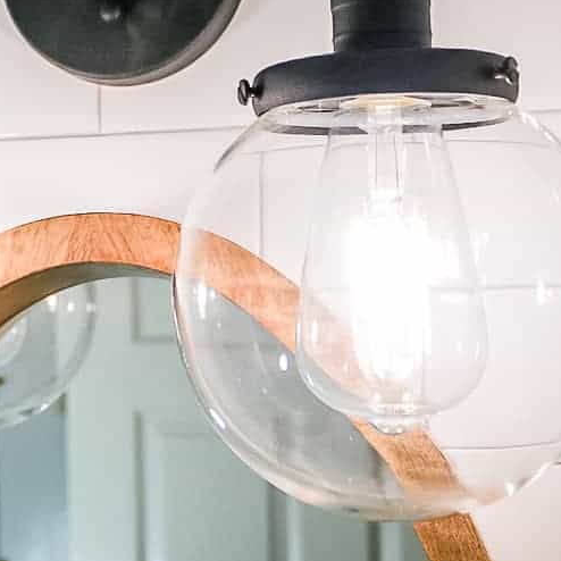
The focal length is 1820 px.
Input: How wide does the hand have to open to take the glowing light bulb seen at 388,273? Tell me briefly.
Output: Just about 5.8 cm.
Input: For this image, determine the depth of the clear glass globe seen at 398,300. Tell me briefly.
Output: Estimated at 61.3 cm.
